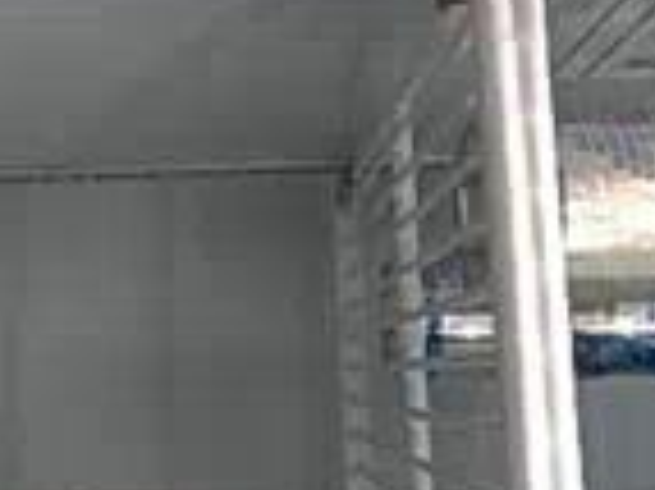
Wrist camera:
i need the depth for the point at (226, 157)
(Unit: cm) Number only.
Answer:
52.3
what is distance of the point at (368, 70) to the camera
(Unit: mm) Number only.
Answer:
393
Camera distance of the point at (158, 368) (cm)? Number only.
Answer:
55.7
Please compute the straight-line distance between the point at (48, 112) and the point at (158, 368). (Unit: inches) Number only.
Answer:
7.4
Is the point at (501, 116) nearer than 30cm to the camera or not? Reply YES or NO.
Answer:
YES.
